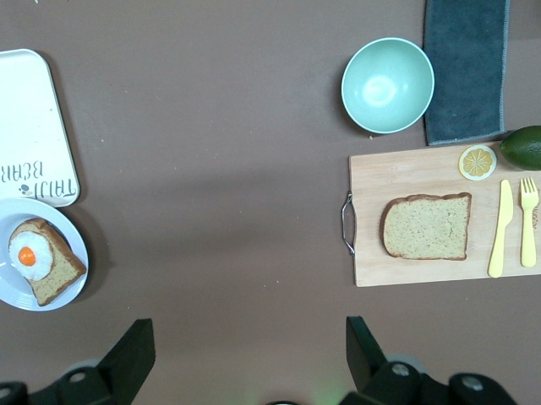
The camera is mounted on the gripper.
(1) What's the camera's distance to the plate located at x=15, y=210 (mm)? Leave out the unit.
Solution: 566
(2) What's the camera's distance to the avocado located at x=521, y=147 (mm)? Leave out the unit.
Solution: 473
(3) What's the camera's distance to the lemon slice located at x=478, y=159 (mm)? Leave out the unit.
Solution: 529
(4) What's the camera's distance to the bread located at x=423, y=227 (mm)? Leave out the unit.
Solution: 553
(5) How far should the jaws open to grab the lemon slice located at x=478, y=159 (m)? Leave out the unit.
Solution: 0.061
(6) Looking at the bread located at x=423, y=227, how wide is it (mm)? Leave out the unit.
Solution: 144
